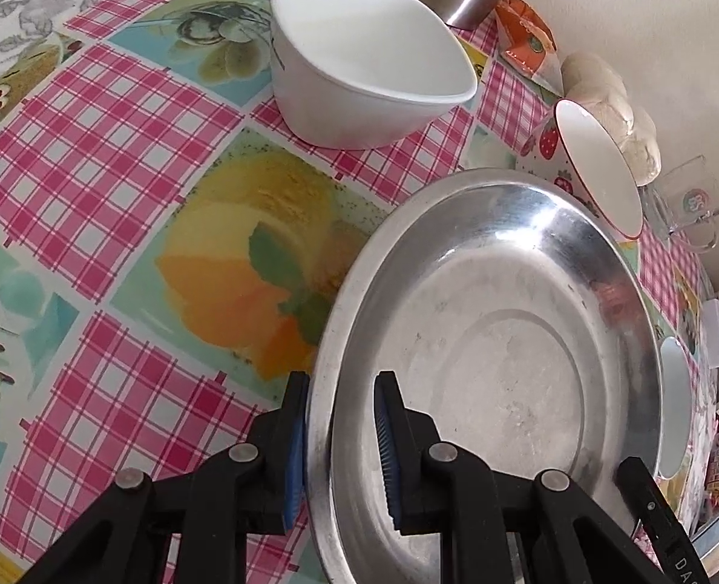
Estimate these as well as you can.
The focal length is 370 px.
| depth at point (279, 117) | 18.7 cm. |
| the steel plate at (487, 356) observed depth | 16.4 cm. |
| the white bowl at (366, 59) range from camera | 21.3 cm. |
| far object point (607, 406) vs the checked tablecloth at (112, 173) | Point (607, 406). |
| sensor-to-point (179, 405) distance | 13.1 cm. |
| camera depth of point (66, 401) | 11.0 cm. |
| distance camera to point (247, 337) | 15.1 cm. |
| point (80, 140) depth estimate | 13.7 cm. |
